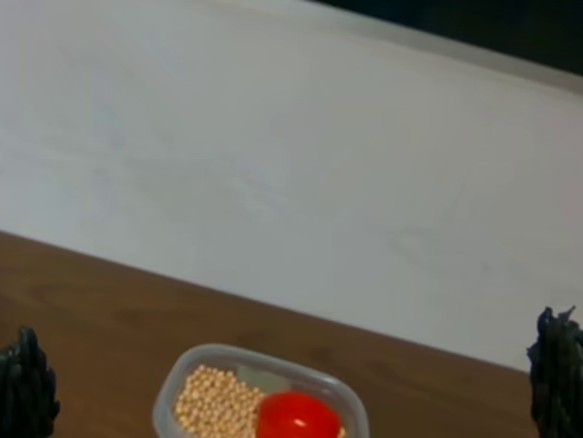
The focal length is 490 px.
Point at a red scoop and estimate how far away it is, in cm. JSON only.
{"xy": [300, 426], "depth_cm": 37.7}
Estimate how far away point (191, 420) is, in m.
0.364
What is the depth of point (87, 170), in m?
0.612
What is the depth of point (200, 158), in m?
0.602
